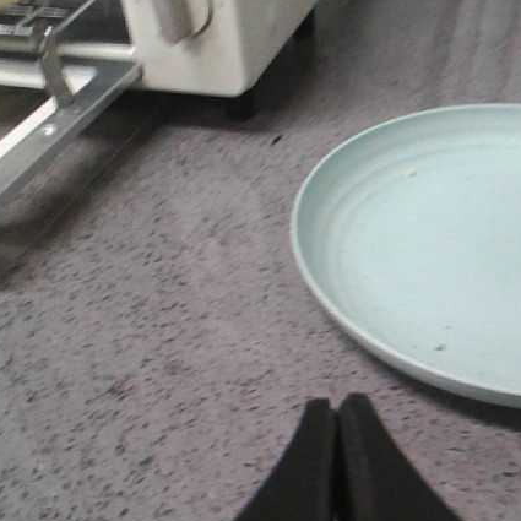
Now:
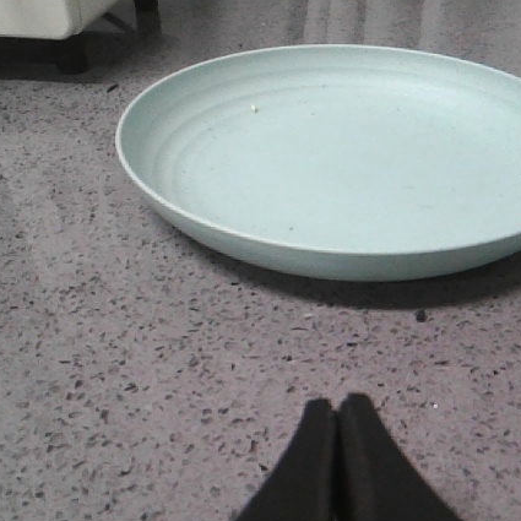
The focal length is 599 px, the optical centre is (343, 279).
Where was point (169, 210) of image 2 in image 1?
[341, 321]
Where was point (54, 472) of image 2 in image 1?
out of view
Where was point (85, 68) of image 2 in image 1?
[251, 116]
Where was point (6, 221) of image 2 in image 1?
[193, 298]
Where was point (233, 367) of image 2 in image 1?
hidden
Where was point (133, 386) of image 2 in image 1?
hidden
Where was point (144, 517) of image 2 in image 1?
out of view
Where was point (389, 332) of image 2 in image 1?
out of view
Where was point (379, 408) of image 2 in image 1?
out of view
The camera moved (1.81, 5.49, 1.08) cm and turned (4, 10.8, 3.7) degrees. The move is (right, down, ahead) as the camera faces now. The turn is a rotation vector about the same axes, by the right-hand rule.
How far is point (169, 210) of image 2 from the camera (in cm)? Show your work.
In image 1: (341, 321)
Lens distortion: small
With the camera's turn undone = (341, 321) rotated by (-4, -10.8, -3.7) degrees = (230, 368)
Shift in y = 368 - 210 = 158 px
Pixels from centre = 368 - 279 = 89 px
Depth = (focal length * move down - pixels from centre * move ahead) / shift = (599 * 5.49 - 89 * 1.08) / 158 = (3288.51 - 96.12) / 158 = 3192.39 / 158 = 20.2 cm
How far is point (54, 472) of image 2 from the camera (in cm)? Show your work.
In image 1: out of view, so can't triangulate
Depth by eye: about 15.1 cm
